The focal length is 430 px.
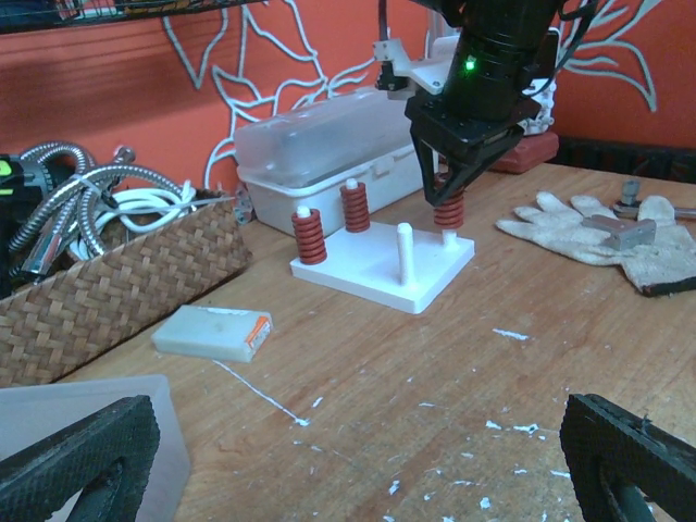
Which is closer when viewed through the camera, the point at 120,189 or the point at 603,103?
the point at 120,189

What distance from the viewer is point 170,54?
1.738 ft

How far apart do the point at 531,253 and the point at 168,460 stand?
0.366 m

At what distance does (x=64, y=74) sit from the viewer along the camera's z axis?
0.469 m

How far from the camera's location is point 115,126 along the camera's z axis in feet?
1.692

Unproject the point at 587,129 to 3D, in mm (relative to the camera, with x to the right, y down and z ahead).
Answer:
(372, -218, 673)

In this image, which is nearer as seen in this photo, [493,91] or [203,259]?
[493,91]

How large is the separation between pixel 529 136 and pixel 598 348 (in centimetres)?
43.1

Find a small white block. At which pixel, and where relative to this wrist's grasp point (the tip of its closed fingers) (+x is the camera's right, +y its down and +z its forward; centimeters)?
(212, 332), offset (-12.3, 2.3, 26.8)

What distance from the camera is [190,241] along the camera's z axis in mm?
415

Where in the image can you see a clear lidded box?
[326, 147]

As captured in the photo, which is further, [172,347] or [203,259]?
[203,259]

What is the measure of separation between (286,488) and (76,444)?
20.5 cm

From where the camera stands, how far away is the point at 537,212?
1.605 feet

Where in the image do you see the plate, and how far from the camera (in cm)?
(381, 277), 40.7 cm

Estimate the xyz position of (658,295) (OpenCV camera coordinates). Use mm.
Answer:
(250, 24, 345)

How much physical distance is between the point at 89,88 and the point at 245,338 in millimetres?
372

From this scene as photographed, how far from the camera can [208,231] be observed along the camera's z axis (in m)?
0.426

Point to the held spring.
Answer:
(447, 210)

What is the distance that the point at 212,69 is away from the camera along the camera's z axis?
567 mm

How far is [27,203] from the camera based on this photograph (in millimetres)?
416
